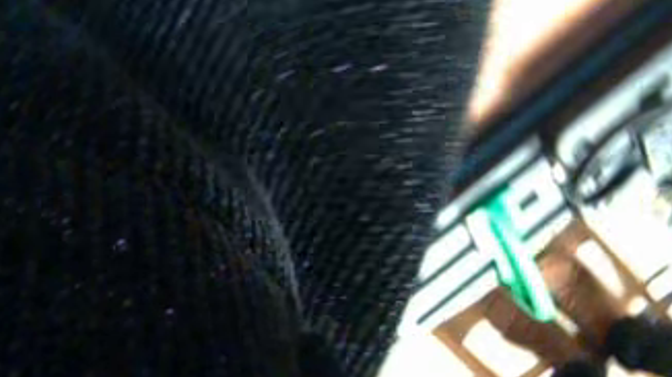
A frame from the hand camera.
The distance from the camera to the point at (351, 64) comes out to 6 inches.
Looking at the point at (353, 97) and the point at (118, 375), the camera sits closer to the point at (118, 375).
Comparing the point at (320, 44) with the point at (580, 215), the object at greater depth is the point at (580, 215).
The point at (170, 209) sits 3 inches from the camera.
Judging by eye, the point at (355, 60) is 6 inches from the camera.
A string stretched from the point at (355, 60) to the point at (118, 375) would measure 4 inches.
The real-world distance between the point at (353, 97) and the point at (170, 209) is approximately 3 inches.
